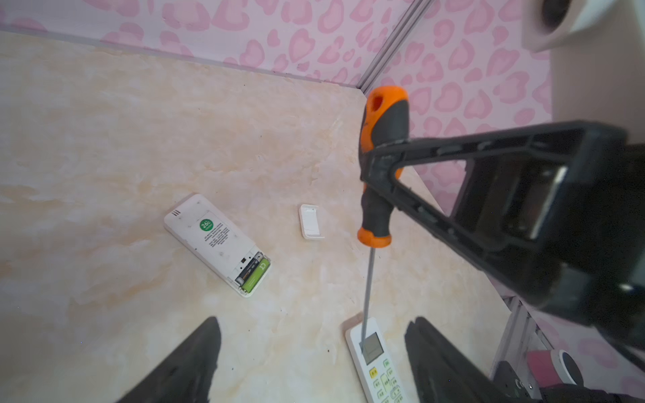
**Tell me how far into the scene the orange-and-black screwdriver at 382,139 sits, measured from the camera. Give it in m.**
Roughly 0.111m

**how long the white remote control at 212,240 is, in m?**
Roughly 0.130m

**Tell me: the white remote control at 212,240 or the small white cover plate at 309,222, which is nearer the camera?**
The white remote control

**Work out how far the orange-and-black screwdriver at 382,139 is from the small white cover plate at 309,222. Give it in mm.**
Roughly 264mm

